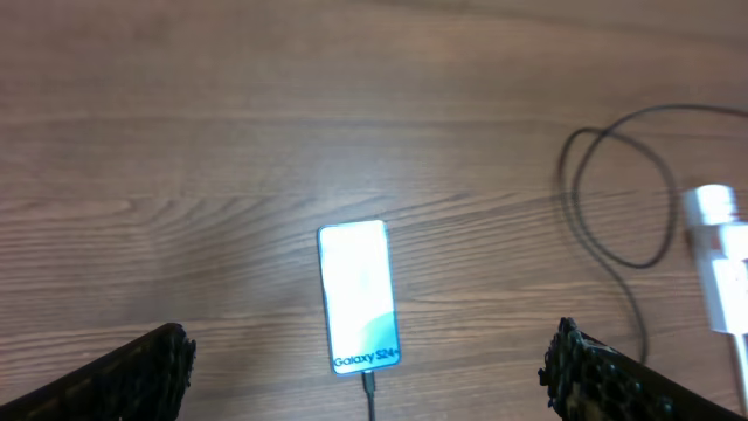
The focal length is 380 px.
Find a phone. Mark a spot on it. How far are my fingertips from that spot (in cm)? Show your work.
Where the fingertips would meet: at (371, 345), depth ≈ 9.5 cm
Phone: at (354, 250), depth ≈ 41.8 cm
Forward = object depth - fingertip depth = 41.8 - 9.5 = 32.3 cm
Right of the fingertips ≈ -2.1 cm
Down from the fingertips ≈ 1.0 cm
Total distance = √(forward² + right² + down²) = √(32.3² + (-2.1)² + 1.0²) = 32.4 cm
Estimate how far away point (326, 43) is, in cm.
45.6
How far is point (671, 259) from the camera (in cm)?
53.6
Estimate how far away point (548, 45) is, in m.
0.54
